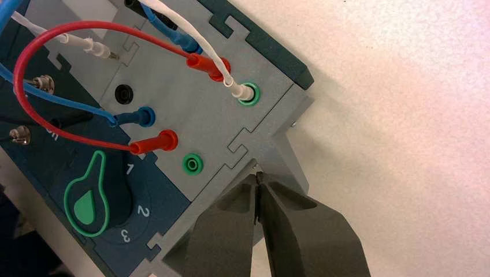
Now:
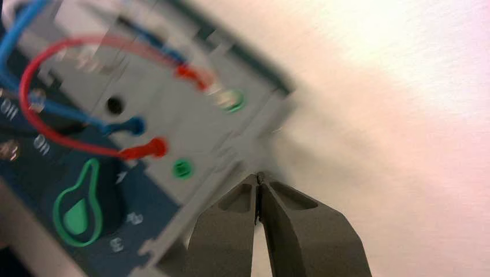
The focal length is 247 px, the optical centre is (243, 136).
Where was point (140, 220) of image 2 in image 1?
[148, 213]
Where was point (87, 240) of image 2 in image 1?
[96, 231]
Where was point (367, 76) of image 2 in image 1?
[394, 68]
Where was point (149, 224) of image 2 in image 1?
[157, 217]
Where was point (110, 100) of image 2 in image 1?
[117, 89]
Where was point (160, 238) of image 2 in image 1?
[169, 232]
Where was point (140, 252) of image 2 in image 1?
[149, 245]
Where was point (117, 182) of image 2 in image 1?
[127, 172]
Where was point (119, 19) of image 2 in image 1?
[127, 0]
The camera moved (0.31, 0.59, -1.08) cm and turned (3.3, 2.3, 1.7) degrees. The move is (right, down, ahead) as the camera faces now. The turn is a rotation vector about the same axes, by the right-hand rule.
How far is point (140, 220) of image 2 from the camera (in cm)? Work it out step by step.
Match in image 1: (148, 213)
Lens distortion: small
Without the rotation = (148, 213) rotated by (-3.3, -2.3, -1.7) degrees = (137, 233)
Parallax in y = 233 - 220 = 13 px
Pixels from centre = 233 - 136 = 97 px
Depth = (focal length * move down - pixels from centre * move ahead) / parallax = (247 * 0.59 - 97 * (-1.08)) / 13 = (145.73 - (-104.76)) / 13 = 250.49 / 13 = 19.3 cm
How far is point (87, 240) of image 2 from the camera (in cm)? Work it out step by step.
Match in image 1: (96, 231)
Lens distortion: small
Without the rotation = (96, 231) rotated by (-3.3, -2.3, -1.7) degrees = (82, 255)
Parallax in y = 255 - 240 = 15 px
Pixels from centre = 255 - 136 = 119 px
Depth = (focal length * move down - pixels from centre * move ahead) / parallax = (247 * 0.59 - 119 * (-1.08)) / 15 = (145.73 - (-128.52)) / 15 = 274.25 / 15 = 18.3 cm
